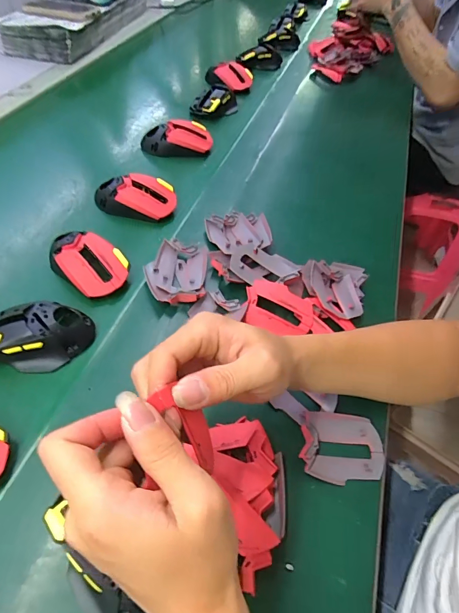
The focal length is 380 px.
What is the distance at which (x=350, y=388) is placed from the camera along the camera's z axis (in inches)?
13.37

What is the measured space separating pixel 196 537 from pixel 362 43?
1.162m

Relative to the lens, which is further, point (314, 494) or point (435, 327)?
point (435, 327)

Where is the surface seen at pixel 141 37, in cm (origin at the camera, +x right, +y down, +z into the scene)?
(-23.8, -72.3, 101.4)

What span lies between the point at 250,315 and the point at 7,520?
0.920ft

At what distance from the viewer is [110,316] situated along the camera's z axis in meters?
0.431

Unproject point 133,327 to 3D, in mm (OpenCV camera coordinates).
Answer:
(-111, 24, 434)

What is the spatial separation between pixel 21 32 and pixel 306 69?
62.3 centimetres

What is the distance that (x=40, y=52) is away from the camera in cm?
78.7

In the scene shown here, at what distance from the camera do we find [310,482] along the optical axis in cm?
33.6

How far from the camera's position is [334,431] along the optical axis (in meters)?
0.360

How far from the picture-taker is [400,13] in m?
0.781

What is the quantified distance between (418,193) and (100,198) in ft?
2.901

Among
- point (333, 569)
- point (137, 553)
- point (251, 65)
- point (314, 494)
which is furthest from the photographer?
point (251, 65)

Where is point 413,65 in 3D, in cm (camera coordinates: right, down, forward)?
(38.3, -50.2, 78.5)

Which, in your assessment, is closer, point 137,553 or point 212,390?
point 137,553

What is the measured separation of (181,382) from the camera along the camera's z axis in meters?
0.219

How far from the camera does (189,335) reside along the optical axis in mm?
240

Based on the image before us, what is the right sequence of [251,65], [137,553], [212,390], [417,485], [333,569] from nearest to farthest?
[137,553] < [212,390] < [333,569] < [417,485] < [251,65]

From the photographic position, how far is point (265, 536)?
27.7 cm

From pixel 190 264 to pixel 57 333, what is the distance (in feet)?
0.562

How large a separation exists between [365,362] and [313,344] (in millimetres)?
67

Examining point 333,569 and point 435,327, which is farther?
point 435,327
